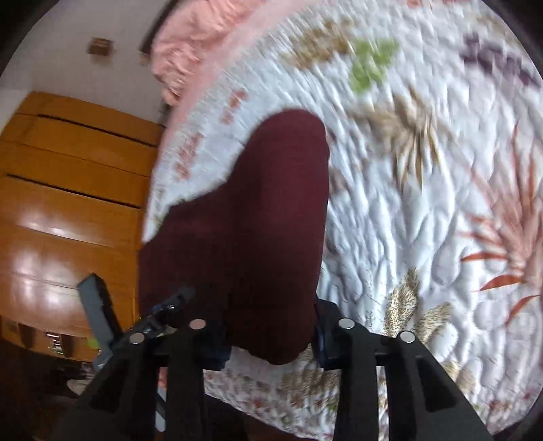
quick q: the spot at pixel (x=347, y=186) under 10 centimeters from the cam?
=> Nope.
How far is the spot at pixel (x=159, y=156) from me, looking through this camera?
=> Somewhere near 85.5 centimeters.
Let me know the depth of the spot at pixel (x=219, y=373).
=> The spot at pixel (x=219, y=373) sits about 19.4 centimeters away.
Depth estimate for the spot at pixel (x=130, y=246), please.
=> It's about 150.5 centimeters away.
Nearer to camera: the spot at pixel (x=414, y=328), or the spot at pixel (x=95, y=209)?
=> The spot at pixel (x=414, y=328) is closer.
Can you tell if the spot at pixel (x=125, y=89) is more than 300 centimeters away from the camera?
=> Nope.
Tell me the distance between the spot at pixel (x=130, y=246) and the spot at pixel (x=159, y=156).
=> Approximately 106.4 centimeters.
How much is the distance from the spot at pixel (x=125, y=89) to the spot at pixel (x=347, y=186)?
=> My estimate is 252.3 centimeters.
